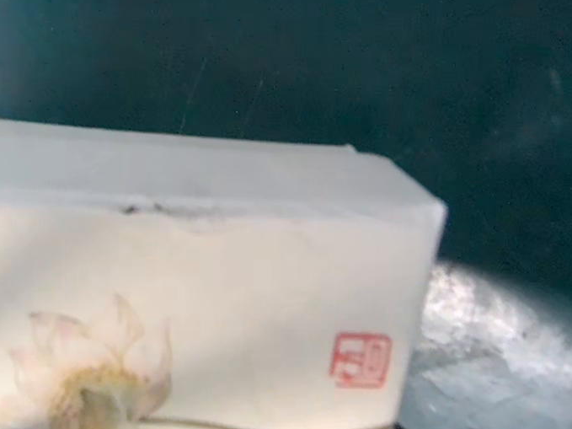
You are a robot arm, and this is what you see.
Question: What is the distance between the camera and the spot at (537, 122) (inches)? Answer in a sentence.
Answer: From where the picture was taken, the spot at (537, 122) is about 4.9 in away.

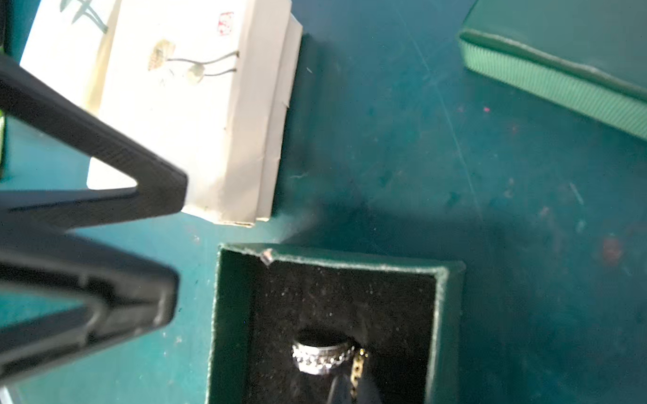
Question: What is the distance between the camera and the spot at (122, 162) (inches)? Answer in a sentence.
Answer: From where the picture was taken, the spot at (122, 162) is about 3.8 in away.

